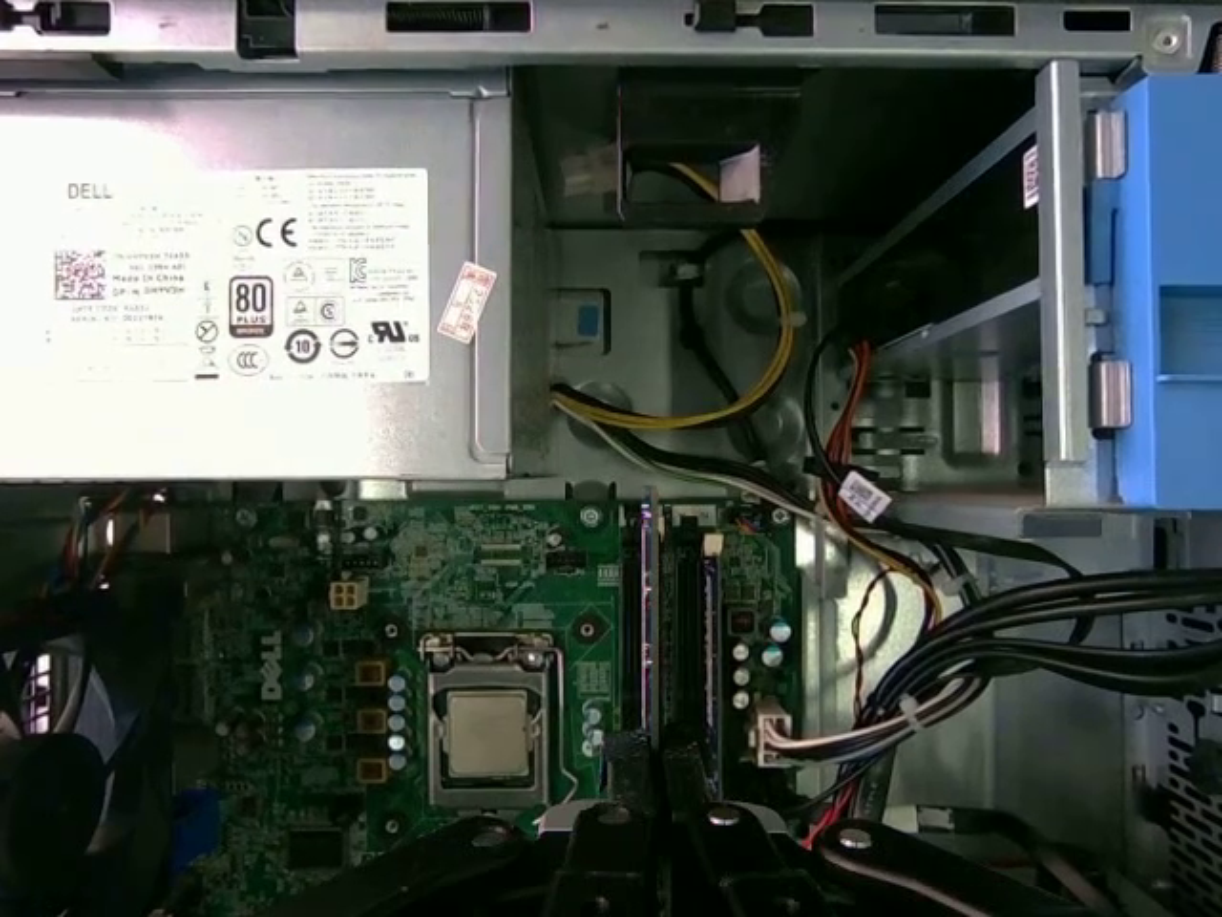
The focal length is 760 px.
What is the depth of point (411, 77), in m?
0.149
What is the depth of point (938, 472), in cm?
29.7
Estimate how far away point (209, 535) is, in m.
0.287
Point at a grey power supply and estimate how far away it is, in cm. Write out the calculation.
Position in the image: (251, 287)
Edges: (255, 79), (255, 478)
Span in the image = 478 − 79 = 399 px
Actual span ≈ 7.9 cm
Distance = focal length × actual span ÷ span in the image = 760 × 7.9 ÷ 399 = 15.0 cm
